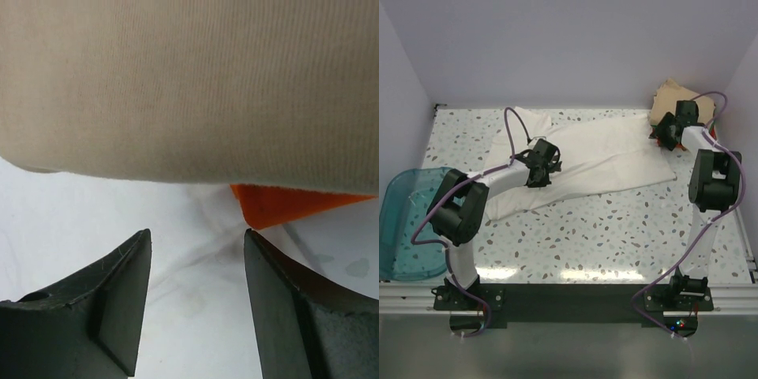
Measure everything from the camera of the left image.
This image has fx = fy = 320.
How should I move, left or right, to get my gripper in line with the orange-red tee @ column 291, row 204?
right
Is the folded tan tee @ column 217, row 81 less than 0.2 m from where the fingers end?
yes
